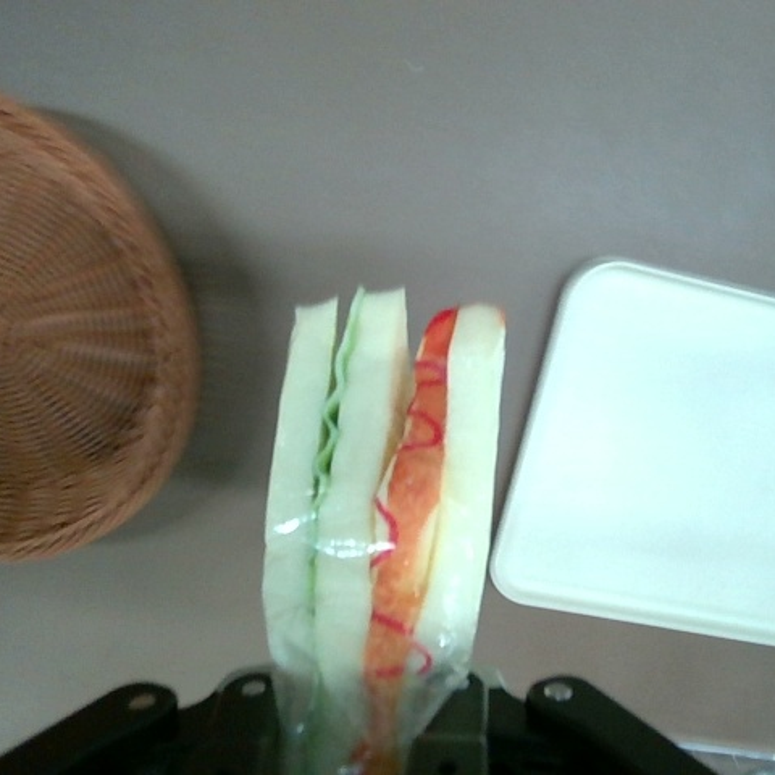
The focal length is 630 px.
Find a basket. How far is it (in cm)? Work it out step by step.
Location: (52, 406)
Edge pixels: (67, 136), (67, 548)
Size in the image = 548 - 136 = 412 px
Physical size ≈ 25.5 cm
Distance from the camera = focal length × physical size / size in the image = 630 × 25.5 / 412 = 39.0 cm
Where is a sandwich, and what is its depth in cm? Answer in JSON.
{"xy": [386, 533], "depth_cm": 10.6}
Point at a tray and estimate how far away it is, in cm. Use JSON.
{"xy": [743, 469], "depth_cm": 46.5}
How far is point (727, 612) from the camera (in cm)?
49.9
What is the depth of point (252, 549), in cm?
47.2
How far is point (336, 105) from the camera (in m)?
0.387
